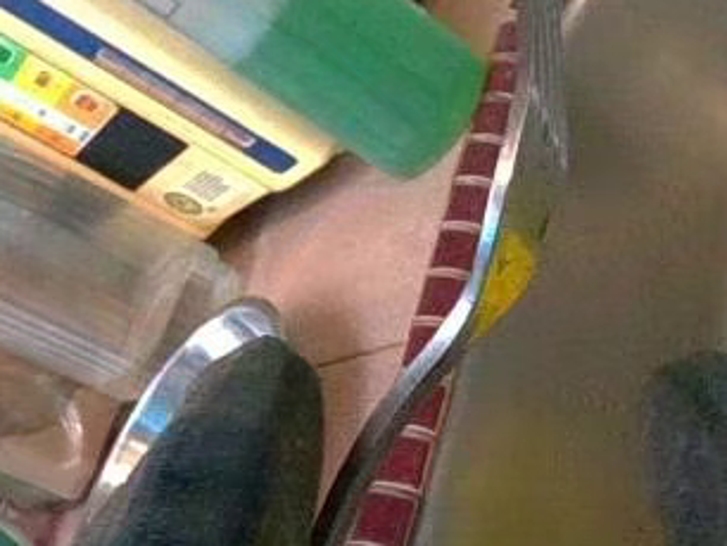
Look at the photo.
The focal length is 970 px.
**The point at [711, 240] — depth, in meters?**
0.381 m

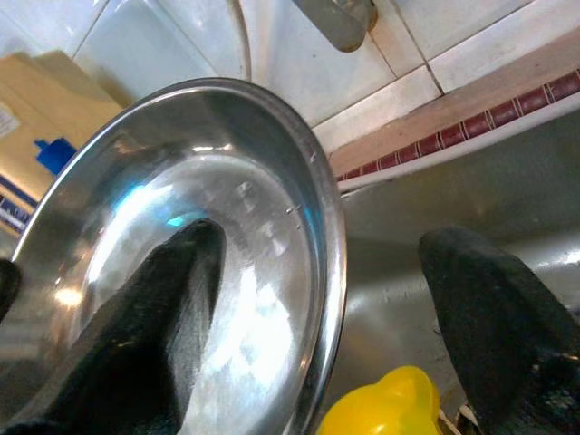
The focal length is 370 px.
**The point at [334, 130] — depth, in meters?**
0.407 m

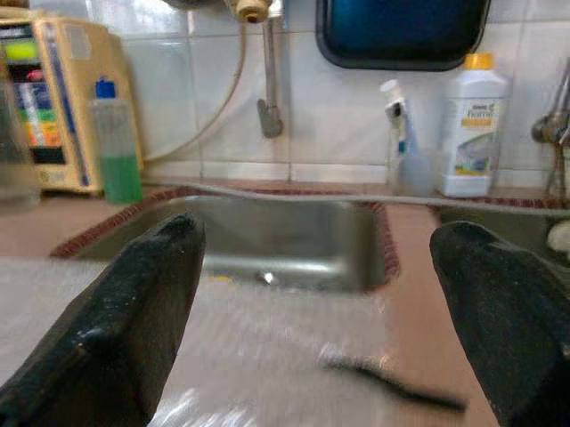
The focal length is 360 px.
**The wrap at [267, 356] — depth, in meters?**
0.247 m

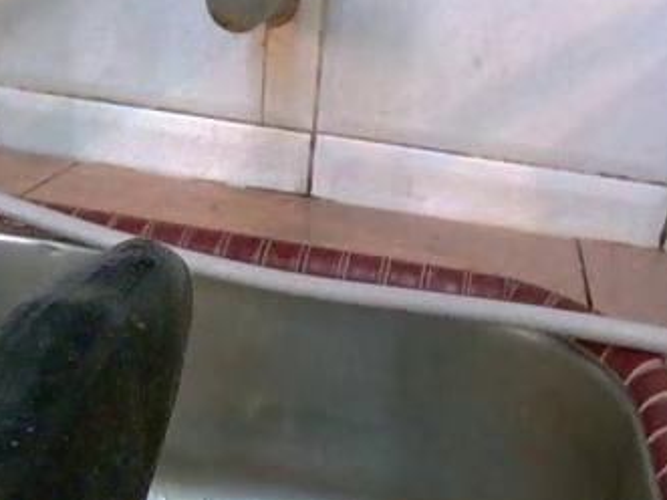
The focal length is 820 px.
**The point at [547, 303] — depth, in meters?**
0.357 m

